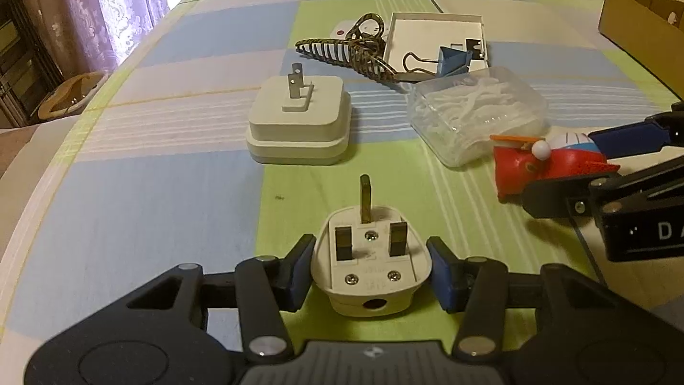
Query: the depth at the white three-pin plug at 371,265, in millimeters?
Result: Looks like 135 mm.
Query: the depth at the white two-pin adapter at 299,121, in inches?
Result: That's 7.9 in.
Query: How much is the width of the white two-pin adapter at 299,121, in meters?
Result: My estimate is 0.063 m.
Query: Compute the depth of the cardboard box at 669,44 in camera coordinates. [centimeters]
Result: Approximately 26.4 cm.
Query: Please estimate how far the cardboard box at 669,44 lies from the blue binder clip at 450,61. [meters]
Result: Straight line: 0.263 m.
